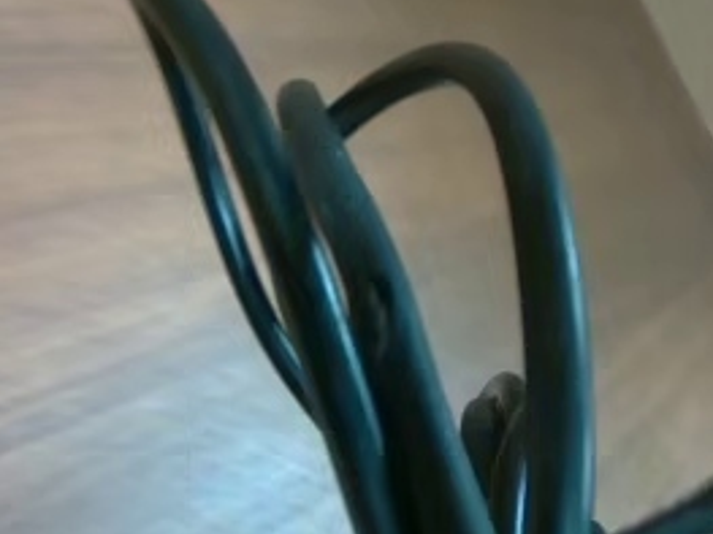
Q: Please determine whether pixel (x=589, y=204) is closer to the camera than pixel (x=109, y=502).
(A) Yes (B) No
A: (B)
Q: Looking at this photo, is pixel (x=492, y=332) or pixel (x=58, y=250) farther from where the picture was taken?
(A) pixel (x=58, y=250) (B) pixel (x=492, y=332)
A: (B)
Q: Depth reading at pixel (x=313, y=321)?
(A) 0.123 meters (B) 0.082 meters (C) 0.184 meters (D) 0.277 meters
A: (B)
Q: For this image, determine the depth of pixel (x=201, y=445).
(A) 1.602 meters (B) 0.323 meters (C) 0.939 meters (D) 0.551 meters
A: (B)
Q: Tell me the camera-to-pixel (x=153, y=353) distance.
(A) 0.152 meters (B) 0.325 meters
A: (B)
